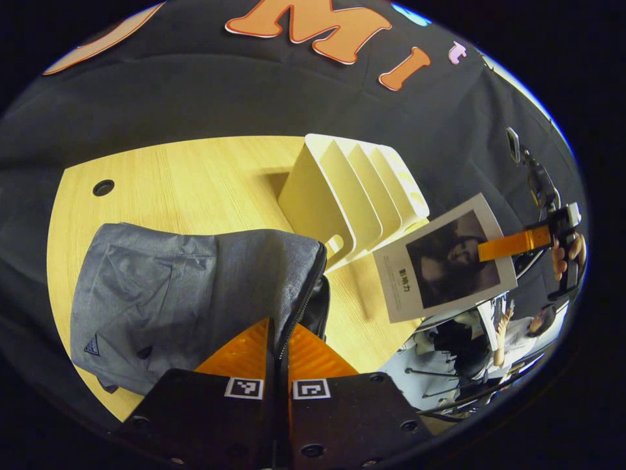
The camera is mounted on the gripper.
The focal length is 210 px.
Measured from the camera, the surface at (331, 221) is 355mm away.
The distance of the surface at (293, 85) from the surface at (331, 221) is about 449mm.
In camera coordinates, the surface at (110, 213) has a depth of 267mm.
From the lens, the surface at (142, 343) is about 181mm away.
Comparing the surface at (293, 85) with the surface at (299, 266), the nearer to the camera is the surface at (299, 266).
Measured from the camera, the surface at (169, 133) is 385mm away.
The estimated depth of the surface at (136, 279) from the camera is 223mm.
